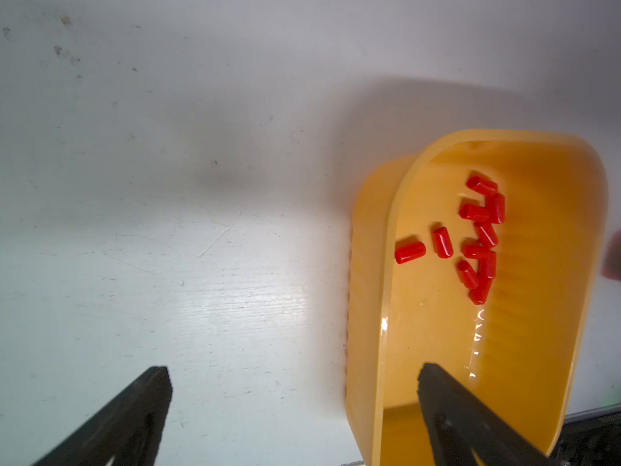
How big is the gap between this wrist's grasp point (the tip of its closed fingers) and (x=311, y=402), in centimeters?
14.6

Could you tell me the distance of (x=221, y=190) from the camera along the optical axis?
0.165 meters

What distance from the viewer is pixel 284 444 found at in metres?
0.217

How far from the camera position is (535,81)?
0.739 feet

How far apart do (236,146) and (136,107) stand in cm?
5.9

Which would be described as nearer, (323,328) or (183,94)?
(183,94)

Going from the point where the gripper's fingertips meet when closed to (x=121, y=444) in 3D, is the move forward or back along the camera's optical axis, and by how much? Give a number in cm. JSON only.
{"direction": "back", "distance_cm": 2.6}

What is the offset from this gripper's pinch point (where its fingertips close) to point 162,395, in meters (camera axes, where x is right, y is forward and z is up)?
(-0.047, -0.006, -0.004)

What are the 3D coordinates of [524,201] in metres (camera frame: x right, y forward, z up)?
(0.171, 0.220, 0.024)

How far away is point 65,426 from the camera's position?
163mm

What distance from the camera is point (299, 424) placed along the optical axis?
218 millimetres

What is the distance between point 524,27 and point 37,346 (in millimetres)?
403

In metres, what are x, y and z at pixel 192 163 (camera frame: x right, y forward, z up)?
(-0.073, 0.157, 0.041)

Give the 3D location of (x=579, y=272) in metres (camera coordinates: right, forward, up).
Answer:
(0.189, 0.194, -0.026)

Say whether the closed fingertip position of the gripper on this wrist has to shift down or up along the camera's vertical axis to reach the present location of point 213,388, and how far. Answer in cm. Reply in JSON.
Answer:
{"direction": "down", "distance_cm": 5.7}

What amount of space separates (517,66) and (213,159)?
9.79 inches

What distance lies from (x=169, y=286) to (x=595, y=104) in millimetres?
389

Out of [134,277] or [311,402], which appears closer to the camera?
[134,277]

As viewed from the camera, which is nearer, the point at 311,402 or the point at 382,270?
the point at 382,270

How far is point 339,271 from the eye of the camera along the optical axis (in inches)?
7.95

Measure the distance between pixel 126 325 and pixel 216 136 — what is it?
0.127 m

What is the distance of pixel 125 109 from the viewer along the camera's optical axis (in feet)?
0.465

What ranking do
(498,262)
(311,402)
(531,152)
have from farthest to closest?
(498,262) → (311,402) → (531,152)

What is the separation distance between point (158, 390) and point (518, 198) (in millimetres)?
271

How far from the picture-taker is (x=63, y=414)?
161 mm

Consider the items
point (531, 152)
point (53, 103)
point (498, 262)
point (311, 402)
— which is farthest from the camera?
point (498, 262)

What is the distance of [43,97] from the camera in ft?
0.425
